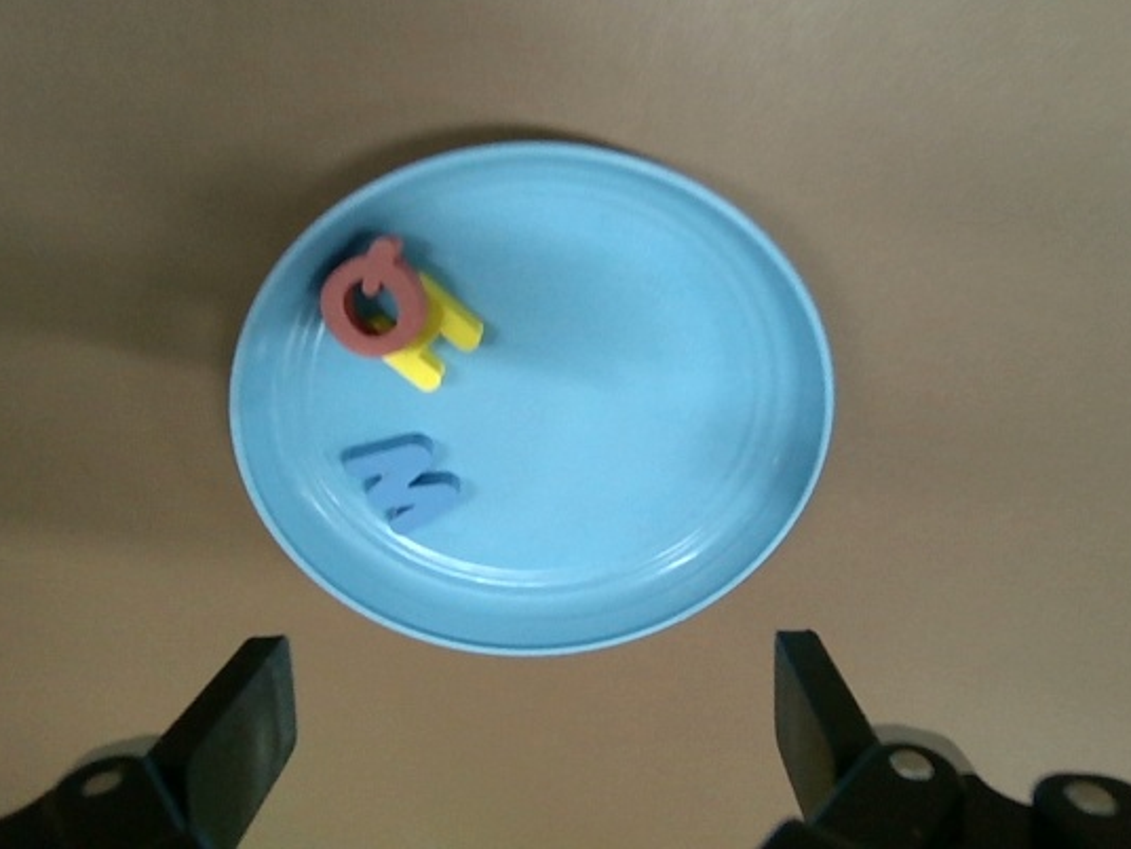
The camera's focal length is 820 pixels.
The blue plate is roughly 19.4 cm across.
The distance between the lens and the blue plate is 31.5 cm.
